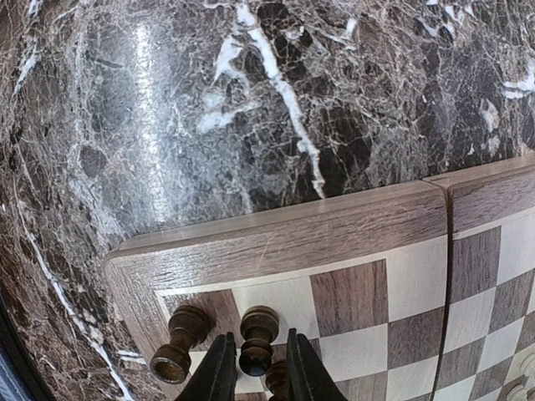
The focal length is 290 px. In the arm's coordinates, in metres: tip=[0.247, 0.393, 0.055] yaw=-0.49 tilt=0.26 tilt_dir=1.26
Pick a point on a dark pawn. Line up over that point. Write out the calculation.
Dark pawn: pixel (257, 332)
Where the gripper would land: (260, 346)
Gap right in the image: about -0.002 m
Gap up in the image: about 0.004 m
Image right, in the arm's axes = (cos(yaw), sin(yaw)) = (cos(-0.49), sin(-0.49)) = (0.882, -0.471)
Image up, in the arm's axes = (-sin(yaw), cos(yaw)) = (0.471, 0.882)
Move = gap right * image right + gap up * image up = -0.002 * (0.882, -0.471) + 0.004 * (0.471, 0.882) = (0.000, 0.004) m
New position = tip + move = (0.247, 0.393) + (0.000, 0.004) = (0.247, 0.397) m
Length of the move = sqrt(0.000^2 + 0.004^2) = 0.004 m
Lined up before moving (within 0.02 m)? 0.004 < 0.02, so yes
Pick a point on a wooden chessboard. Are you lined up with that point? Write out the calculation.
Wooden chessboard: pixel (276, 234)
Where the gripper would land: (260, 346)
Gap right in the image: about 0.004 m
Gap up in the image: about 0.039 m
Image right, in the arm's axes = (cos(yaw), sin(yaw)) = (cos(-0.49), sin(-0.49)) = (0.882, -0.471)
Image up, in the arm's axes = (-sin(yaw), cos(yaw)) = (0.471, 0.882)
Move = gap right * image right + gap up * image up = 0.004 * (0.882, -0.471) + 0.039 * (0.471, 0.882) = (0.022, 0.033) m
New position = tip + move = (0.247, 0.393) + (0.022, 0.033) = (0.269, 0.426) m
Length of the move = sqrt(0.022^2 + 0.033^2) = 0.040 m
Lined up (within 0.02 m)? 0.040 >= 0.02, so no
